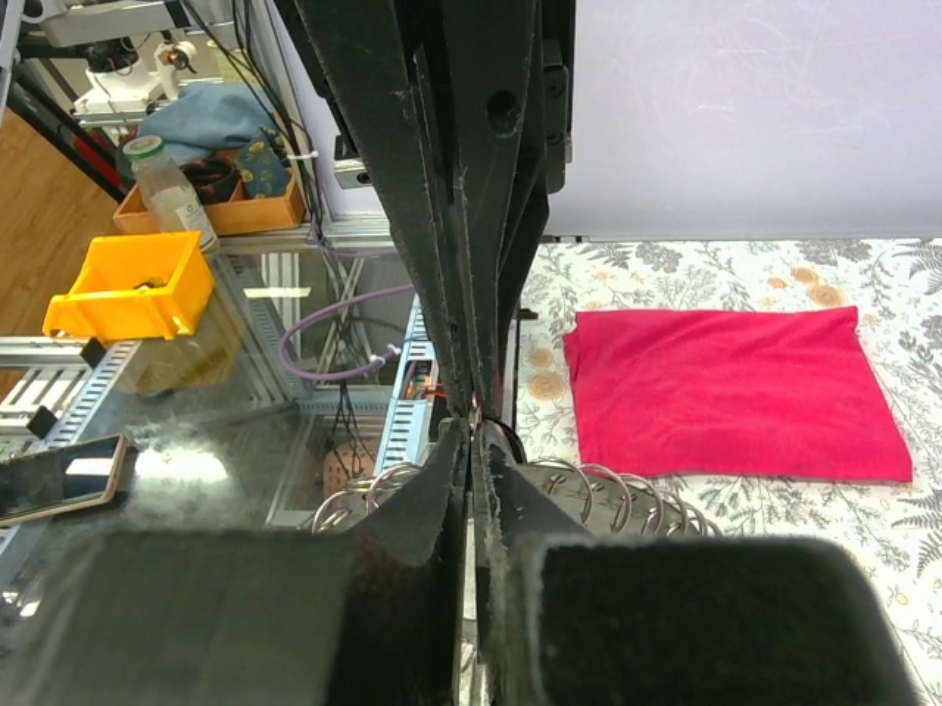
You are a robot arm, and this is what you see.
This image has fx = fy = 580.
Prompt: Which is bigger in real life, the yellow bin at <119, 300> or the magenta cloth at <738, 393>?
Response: The magenta cloth

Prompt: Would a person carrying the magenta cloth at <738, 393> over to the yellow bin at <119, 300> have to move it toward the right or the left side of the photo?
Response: Left

